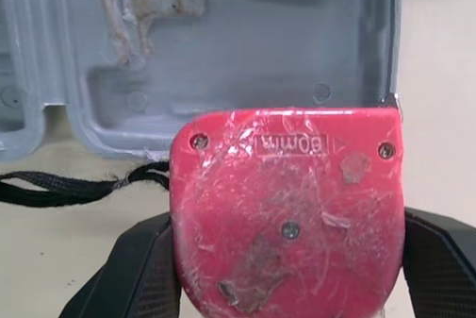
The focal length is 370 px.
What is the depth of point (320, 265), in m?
0.09
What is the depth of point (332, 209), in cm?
8.8
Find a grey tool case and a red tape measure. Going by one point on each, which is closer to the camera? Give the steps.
Grey tool case: pixel (63, 78), depth ≈ 12.8 cm
Red tape measure: pixel (285, 211), depth ≈ 8.7 cm
Compare the depths: 8.7 < 12.8
Answer: red tape measure
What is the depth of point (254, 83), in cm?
14.7
